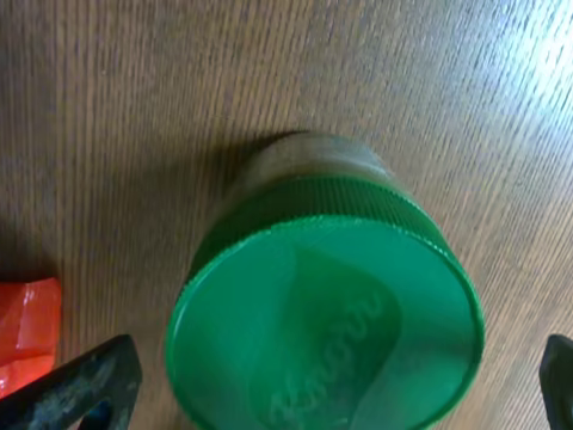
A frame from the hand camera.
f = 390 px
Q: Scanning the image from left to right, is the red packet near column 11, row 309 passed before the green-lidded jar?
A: yes
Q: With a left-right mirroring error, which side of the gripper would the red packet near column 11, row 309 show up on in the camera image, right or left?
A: right
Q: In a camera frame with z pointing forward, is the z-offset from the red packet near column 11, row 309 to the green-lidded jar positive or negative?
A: negative
